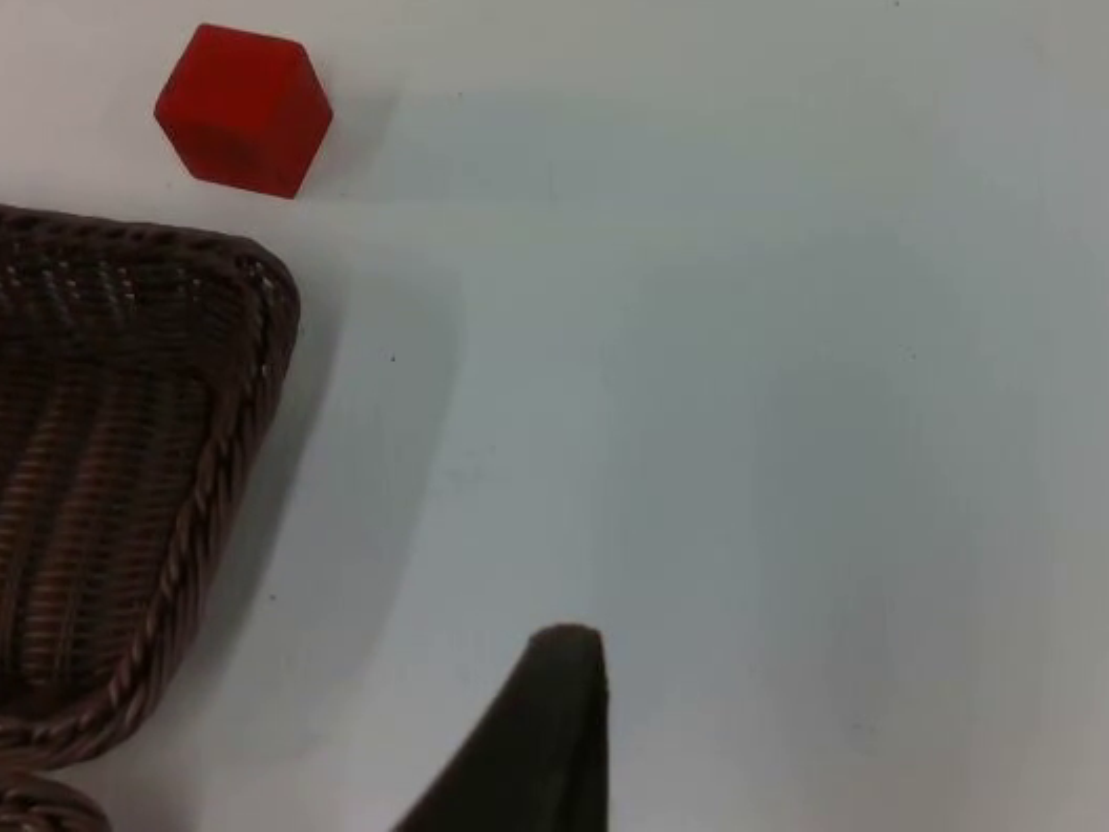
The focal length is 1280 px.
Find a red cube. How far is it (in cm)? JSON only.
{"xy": [244, 108], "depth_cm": 53.0}
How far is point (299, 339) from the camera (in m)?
0.53
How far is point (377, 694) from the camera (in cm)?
46.0
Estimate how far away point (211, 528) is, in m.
0.42
